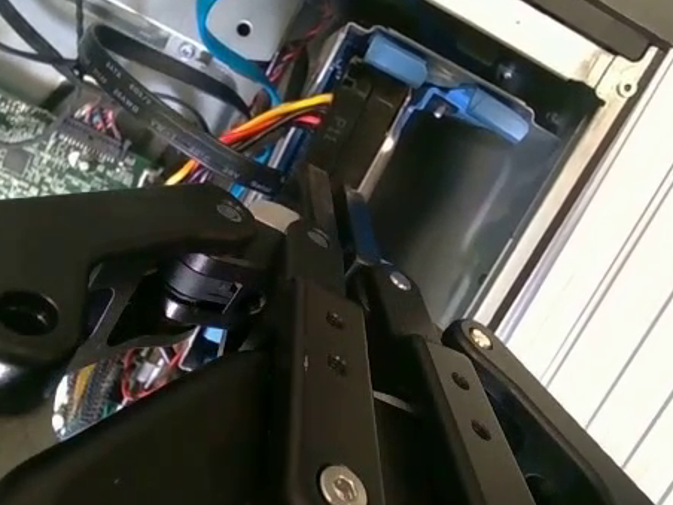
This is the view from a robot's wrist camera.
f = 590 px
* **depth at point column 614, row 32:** 0.15 m.
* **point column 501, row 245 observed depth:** 0.18 m.
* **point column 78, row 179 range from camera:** 0.29 m.
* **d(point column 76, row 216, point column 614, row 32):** 0.14 m.
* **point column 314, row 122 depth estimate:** 0.16 m.
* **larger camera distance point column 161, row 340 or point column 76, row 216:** Point column 161, row 340.
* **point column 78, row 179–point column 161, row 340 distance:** 0.21 m.
